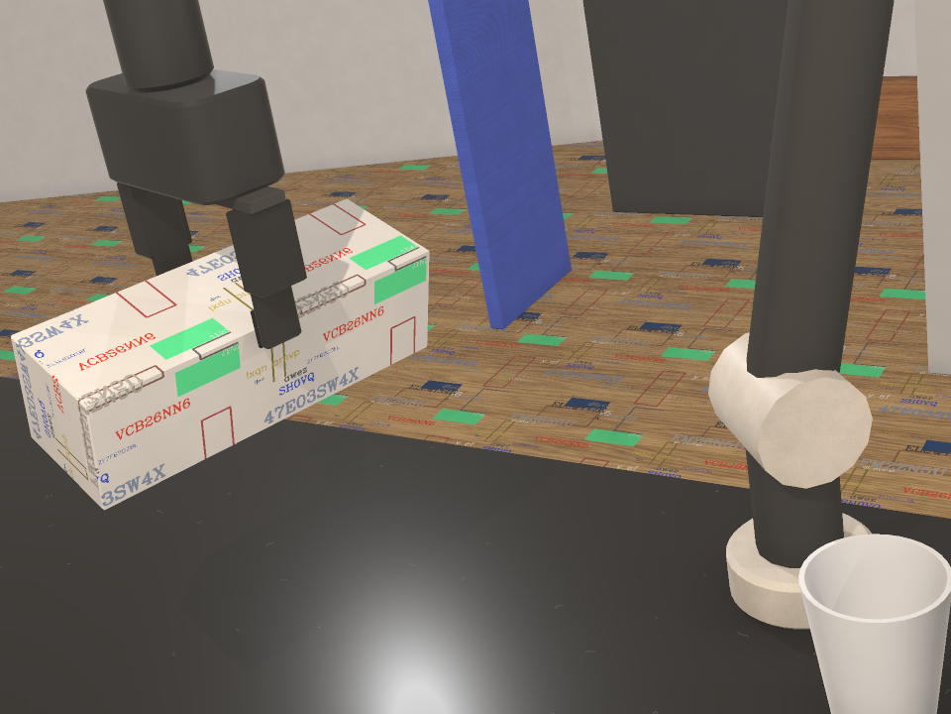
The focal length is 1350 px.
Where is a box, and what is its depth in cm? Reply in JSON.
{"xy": [204, 361], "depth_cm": 66.5}
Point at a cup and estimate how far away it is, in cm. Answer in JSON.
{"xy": [878, 648], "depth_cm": 69.2}
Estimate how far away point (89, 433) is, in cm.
63.6
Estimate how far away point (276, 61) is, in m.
4.425
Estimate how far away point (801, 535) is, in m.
0.826
